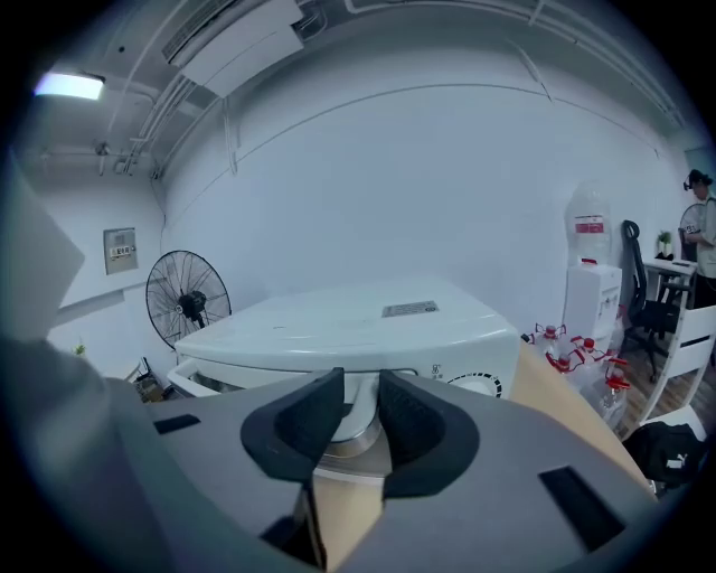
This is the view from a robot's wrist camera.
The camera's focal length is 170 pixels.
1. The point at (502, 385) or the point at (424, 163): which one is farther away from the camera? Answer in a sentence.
The point at (424, 163) is deeper.
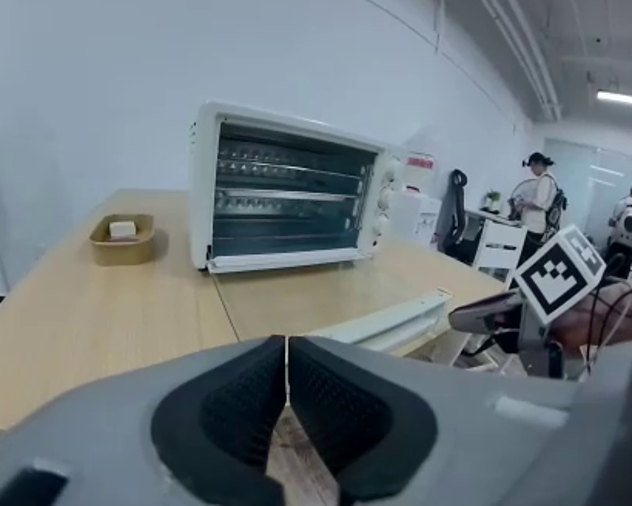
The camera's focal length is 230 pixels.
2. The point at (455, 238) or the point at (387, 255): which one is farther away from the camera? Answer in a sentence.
The point at (455, 238) is deeper.
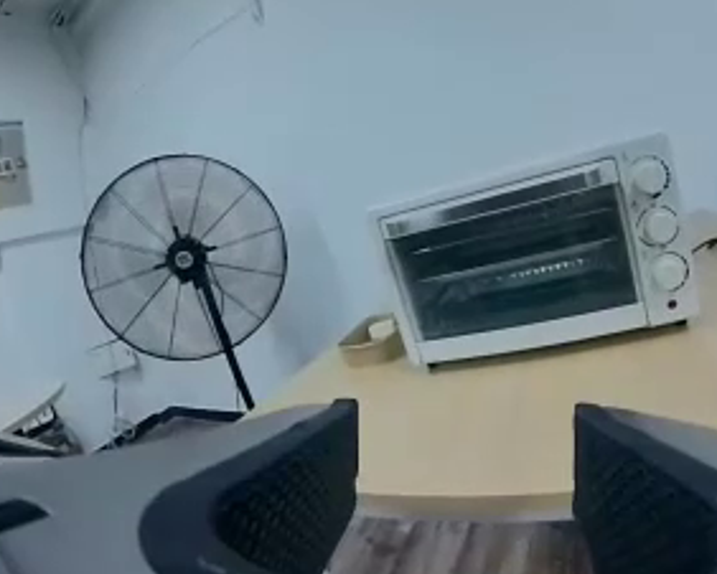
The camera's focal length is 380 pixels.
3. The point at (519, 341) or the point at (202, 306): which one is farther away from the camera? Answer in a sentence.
The point at (202, 306) is deeper.
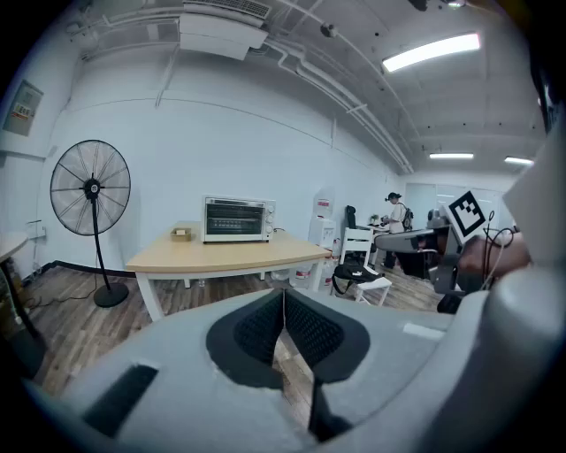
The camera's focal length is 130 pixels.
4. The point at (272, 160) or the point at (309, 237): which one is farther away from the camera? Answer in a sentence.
The point at (309, 237) is deeper.
